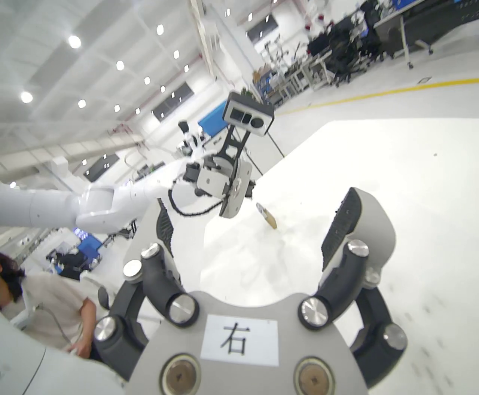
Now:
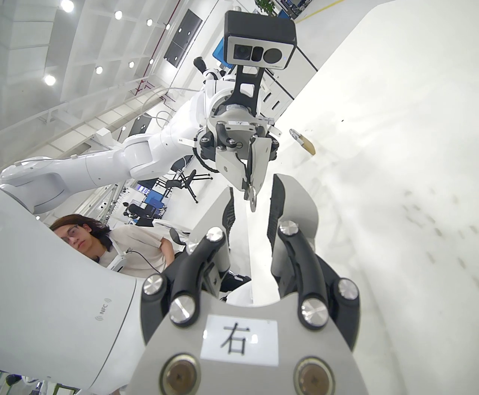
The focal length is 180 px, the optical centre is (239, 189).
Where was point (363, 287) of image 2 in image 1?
hidden
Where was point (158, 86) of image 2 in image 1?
[137, 133]
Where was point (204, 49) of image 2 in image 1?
[190, 116]
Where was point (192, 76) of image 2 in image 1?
[171, 134]
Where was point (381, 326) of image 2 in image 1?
out of view
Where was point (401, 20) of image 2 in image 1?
[347, 135]
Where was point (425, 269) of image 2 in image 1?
hidden
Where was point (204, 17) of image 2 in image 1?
[197, 91]
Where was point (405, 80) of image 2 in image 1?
[348, 180]
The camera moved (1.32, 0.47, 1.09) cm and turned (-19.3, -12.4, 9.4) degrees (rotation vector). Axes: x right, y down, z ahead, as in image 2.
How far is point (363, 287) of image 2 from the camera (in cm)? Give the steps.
Match in image 1: hidden, so can't triangulate
Depth: about 17.6 cm
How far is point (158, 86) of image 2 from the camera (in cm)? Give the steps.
Match in image 1: (137, 133)
Lens distortion: small
Without the rotation = (137, 133) rotated by (19.3, 12.4, -9.4) degrees = (159, 83)
Parallax in y = 83 - 86 = -3 px, too small to triangulate
Depth: about 554.9 cm
